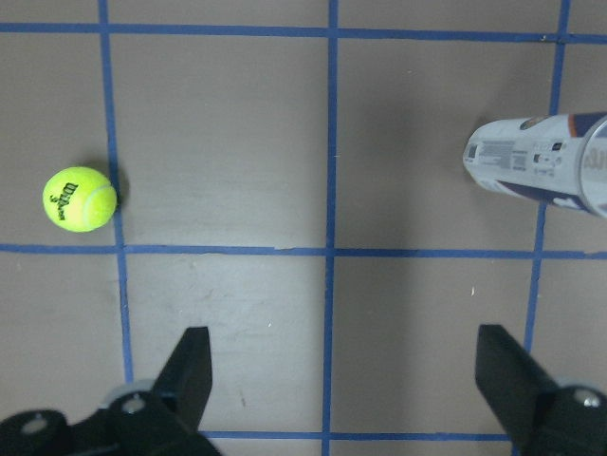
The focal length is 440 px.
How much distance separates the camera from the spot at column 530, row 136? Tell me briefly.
0.37 m or so.
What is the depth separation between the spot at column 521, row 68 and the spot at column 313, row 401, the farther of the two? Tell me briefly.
That's about 0.07 m.
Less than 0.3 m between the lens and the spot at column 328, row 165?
no
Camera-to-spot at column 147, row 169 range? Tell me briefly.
0.48 m from the camera.
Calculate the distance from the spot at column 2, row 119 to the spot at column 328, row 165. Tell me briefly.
They're about 0.35 m apart.
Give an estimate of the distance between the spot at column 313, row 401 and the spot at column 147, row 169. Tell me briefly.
Around 0.34 m.
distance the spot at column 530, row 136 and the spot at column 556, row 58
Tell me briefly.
Around 0.17 m, point to point.
